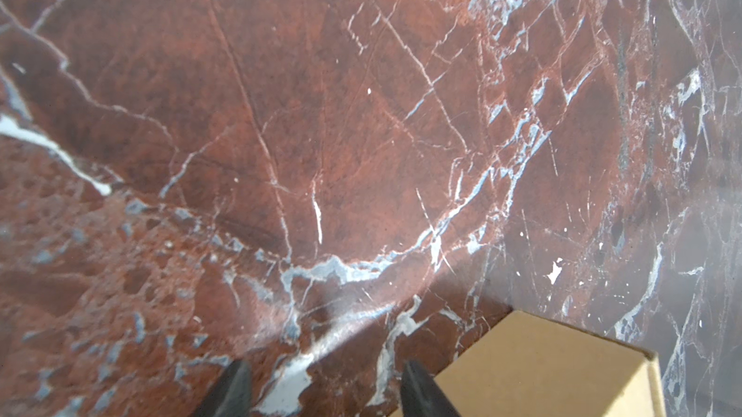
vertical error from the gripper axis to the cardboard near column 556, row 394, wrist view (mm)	down 15
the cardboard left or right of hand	right
